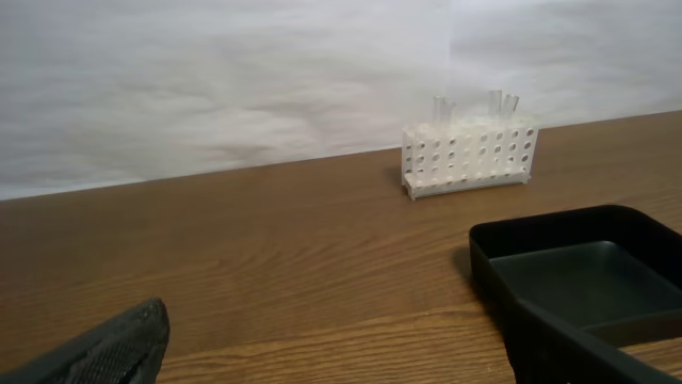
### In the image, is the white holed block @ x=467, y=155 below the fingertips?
No.

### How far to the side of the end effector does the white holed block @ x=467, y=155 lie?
Right 16.2 cm.

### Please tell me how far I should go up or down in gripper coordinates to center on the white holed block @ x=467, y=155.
Down 9.5 cm.

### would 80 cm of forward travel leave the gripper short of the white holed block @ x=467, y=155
No.

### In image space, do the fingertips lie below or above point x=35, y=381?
Above.

